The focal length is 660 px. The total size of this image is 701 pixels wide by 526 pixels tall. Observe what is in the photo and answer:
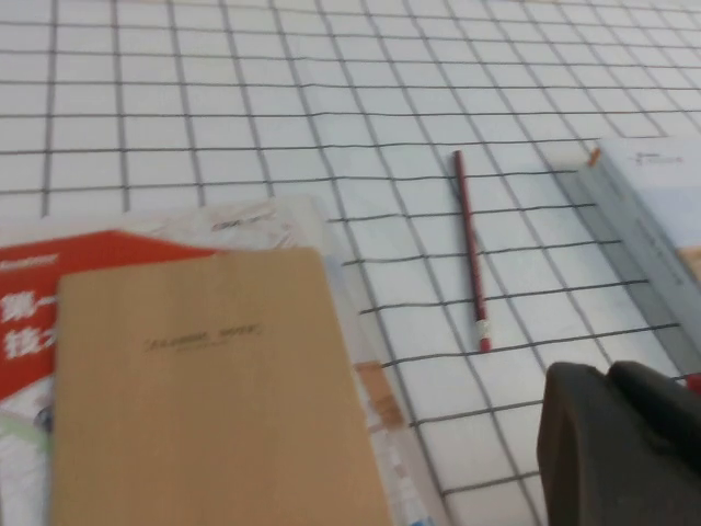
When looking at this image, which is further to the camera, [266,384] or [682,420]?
[266,384]

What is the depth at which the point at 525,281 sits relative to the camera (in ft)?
1.507

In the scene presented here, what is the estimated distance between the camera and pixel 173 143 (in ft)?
1.577

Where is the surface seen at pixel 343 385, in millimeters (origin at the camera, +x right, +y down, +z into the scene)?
(0, 57, 334)

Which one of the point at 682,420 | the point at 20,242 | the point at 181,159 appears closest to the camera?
the point at 682,420

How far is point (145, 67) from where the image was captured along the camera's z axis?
0.533 meters

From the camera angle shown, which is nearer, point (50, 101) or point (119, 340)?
point (119, 340)

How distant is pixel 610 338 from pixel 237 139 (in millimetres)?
298

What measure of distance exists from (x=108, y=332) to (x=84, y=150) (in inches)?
7.04

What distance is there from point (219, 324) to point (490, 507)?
0.169 m

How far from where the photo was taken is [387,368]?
1.279ft

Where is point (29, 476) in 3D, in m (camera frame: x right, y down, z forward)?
(-0.135, 0.088, 0.288)

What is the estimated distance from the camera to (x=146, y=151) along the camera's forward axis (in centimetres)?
46.9

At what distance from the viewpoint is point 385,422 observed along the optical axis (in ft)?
1.172

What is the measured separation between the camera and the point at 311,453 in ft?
1.011

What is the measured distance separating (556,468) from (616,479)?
3.9cm

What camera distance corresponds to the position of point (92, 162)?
0.451 meters

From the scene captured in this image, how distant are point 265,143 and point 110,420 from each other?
0.262 meters

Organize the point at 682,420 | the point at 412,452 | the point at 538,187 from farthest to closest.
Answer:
the point at 538,187
the point at 412,452
the point at 682,420

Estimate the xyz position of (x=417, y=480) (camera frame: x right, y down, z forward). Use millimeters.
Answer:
(38, 106, 341)

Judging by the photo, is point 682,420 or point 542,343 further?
point 542,343

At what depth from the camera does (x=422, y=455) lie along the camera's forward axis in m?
0.355

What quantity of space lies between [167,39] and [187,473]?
1.316 ft
